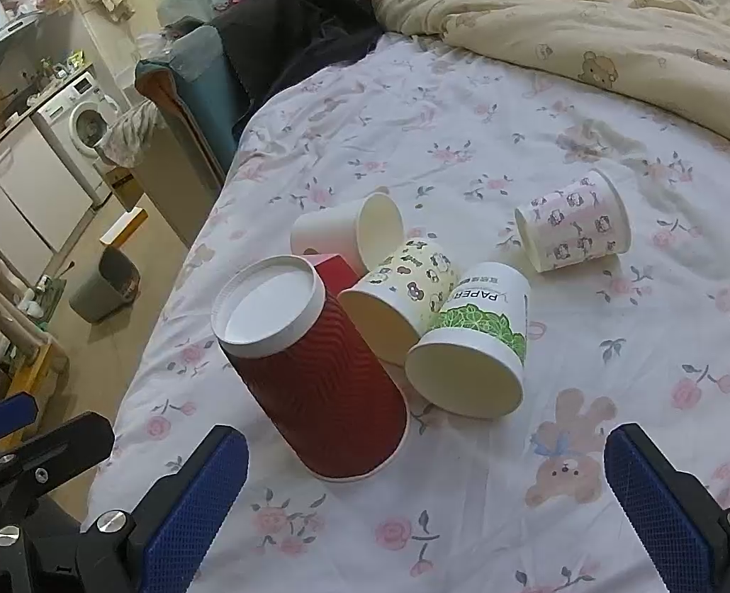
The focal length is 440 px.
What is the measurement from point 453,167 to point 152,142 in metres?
0.718

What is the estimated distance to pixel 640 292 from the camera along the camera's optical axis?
10.77 inches

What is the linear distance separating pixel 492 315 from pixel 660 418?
0.124 m

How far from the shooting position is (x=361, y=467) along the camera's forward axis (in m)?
0.254

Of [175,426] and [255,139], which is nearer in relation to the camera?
[175,426]

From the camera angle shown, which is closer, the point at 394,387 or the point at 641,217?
the point at 394,387

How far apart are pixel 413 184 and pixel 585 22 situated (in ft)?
1.157

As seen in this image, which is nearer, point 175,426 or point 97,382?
point 175,426

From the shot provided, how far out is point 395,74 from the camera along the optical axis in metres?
0.665

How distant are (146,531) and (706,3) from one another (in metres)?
0.964

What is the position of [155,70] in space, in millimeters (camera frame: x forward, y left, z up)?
(520, 315, 323)

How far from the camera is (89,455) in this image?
0.426ft

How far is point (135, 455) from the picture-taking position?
0.300 meters

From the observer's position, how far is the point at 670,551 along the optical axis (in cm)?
6.1

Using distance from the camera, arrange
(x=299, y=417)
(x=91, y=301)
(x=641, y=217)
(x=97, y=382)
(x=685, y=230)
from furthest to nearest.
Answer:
(x=91, y=301)
(x=97, y=382)
(x=641, y=217)
(x=685, y=230)
(x=299, y=417)

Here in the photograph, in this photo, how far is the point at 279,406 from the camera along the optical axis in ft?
0.706

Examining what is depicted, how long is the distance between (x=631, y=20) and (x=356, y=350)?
0.571 metres

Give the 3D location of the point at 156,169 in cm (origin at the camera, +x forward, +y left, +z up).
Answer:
(90.9, 49.3, 29.2)

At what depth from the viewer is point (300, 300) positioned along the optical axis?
7.87 inches

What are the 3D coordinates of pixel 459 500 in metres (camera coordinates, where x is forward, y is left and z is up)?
(0.227, -0.052, -0.117)

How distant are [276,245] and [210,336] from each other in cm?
11.8

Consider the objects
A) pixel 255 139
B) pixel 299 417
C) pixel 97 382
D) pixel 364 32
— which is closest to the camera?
pixel 299 417

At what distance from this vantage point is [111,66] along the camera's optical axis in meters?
2.362
